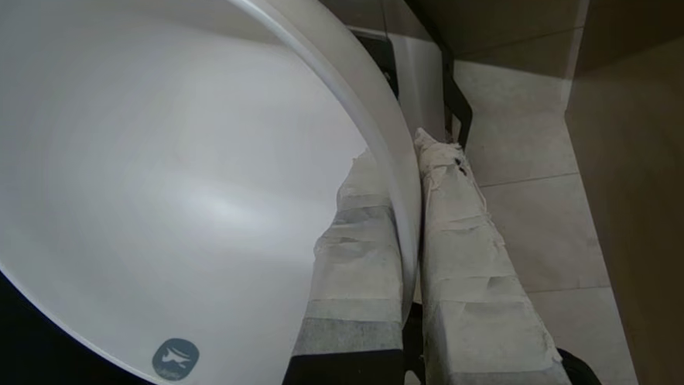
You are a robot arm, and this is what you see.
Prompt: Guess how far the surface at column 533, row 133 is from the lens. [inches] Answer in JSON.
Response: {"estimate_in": 45.0}

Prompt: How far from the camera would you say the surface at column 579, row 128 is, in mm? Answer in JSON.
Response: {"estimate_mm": 881}

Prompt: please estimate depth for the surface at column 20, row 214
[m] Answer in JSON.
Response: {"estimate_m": 0.168}

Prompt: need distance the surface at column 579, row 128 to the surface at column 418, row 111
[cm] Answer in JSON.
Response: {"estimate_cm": 29.4}

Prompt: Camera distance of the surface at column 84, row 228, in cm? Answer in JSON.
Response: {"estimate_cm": 18.2}

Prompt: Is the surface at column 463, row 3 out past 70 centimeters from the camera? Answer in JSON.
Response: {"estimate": true}

